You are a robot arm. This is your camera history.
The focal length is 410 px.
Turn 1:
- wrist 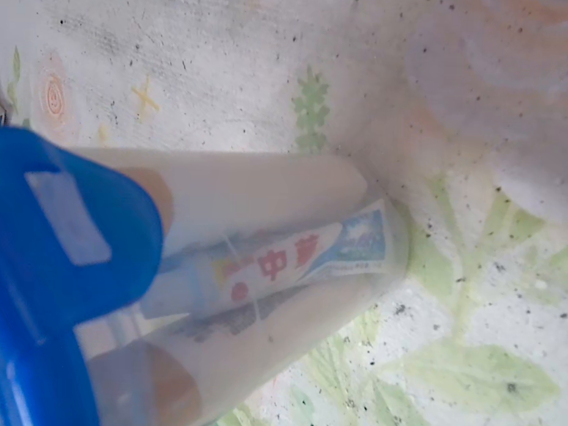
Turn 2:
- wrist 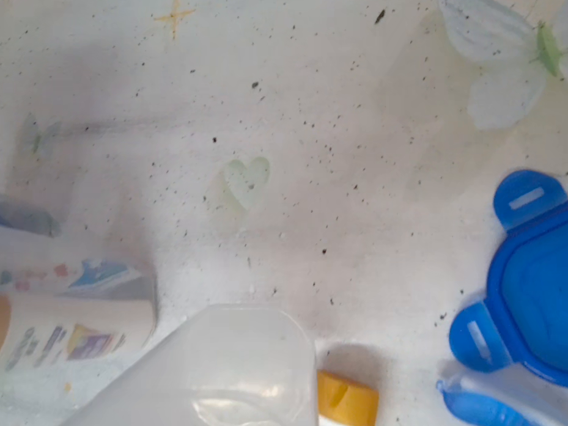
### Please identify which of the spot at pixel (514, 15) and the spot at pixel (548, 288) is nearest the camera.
the spot at pixel (548, 288)

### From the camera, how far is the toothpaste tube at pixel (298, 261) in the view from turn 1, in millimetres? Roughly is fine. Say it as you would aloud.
one hundred twenty-two millimetres

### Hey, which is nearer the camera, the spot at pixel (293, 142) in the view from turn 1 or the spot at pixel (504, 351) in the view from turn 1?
the spot at pixel (504, 351) in the view from turn 1

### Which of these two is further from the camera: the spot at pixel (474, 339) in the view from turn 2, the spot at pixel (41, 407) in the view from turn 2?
the spot at pixel (41, 407) in the view from turn 2

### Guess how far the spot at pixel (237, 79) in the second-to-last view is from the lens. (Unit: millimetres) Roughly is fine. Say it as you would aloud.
two hundred thirty-two millimetres

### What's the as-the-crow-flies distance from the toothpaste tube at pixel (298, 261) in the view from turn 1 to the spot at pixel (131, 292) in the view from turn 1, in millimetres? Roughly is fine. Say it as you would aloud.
fifty-six millimetres

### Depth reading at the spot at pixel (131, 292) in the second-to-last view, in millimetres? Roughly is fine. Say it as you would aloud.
seventy-seven millimetres

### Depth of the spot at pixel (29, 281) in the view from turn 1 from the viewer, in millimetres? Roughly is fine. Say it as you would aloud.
sixty-five millimetres

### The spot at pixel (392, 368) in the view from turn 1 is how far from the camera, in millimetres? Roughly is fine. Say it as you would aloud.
one hundred eighty-three millimetres

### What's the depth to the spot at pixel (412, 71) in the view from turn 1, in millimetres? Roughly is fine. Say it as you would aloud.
one hundred sixty-seven millimetres

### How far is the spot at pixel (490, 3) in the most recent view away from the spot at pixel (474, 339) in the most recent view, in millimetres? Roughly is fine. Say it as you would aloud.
one hundred eighty-three millimetres

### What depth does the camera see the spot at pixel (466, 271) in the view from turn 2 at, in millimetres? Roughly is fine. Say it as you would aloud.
two hundred twenty-two millimetres

